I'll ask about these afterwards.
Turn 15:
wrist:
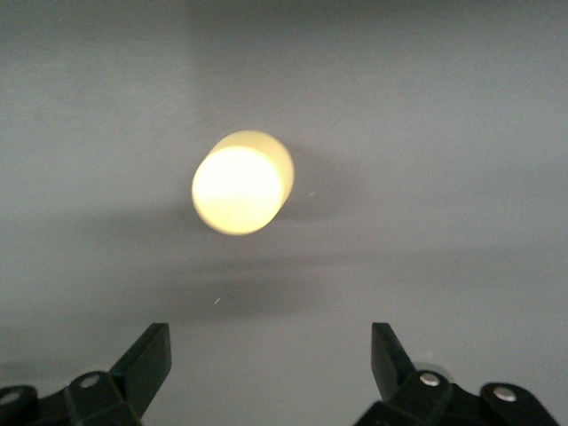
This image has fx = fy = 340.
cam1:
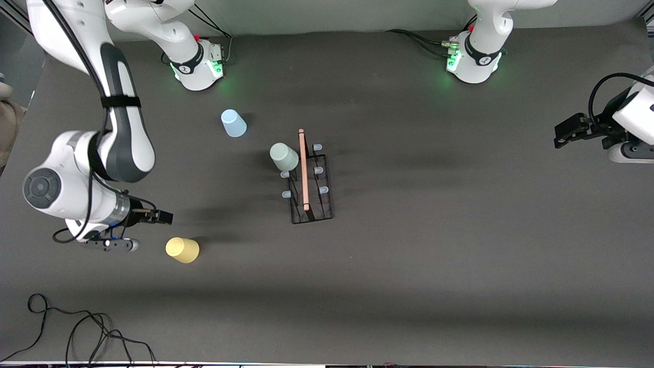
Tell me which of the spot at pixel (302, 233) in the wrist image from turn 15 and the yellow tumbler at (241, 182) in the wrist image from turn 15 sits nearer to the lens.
The yellow tumbler at (241, 182) in the wrist image from turn 15.
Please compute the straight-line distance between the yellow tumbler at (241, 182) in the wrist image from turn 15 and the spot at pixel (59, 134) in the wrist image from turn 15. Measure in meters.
Approximately 0.190 m.
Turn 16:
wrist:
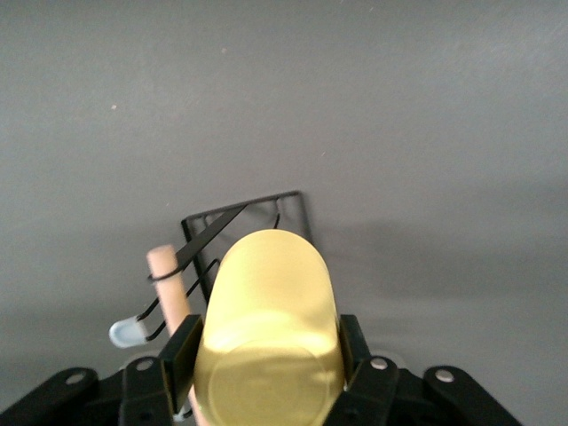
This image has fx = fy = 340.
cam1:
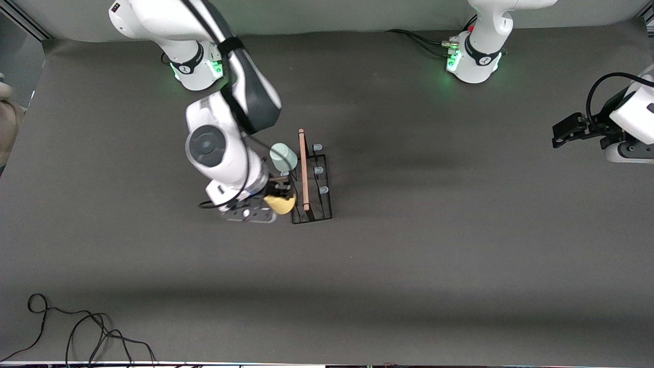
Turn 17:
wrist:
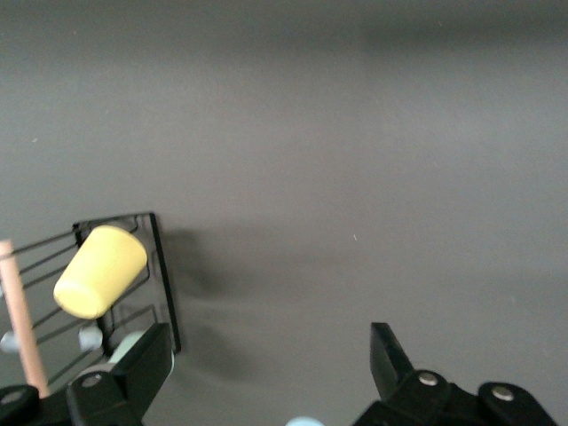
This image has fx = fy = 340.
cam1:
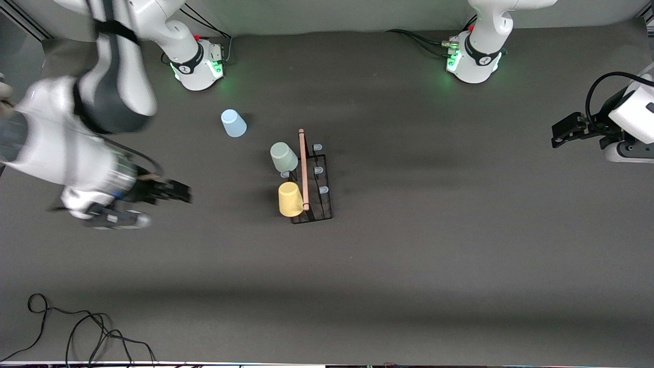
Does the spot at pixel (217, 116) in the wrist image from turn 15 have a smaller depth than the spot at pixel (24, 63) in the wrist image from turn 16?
Yes.
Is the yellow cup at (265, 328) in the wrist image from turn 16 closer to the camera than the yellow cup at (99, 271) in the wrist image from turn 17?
Yes.
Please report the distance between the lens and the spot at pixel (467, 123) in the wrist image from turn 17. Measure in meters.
Approximately 0.409 m.
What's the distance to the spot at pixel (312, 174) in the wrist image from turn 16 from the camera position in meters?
Approximately 0.345 m.
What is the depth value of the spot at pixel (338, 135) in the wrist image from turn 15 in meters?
Approximately 0.292 m.
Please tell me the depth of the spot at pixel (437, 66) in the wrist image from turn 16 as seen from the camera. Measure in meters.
Approximately 0.309 m.
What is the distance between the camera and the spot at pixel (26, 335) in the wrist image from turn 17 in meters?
Approximately 0.363 m.
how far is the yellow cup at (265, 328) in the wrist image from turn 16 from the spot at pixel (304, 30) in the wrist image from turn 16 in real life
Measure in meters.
Approximately 0.289 m.
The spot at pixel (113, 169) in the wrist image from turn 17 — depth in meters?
Approximately 0.494 m.
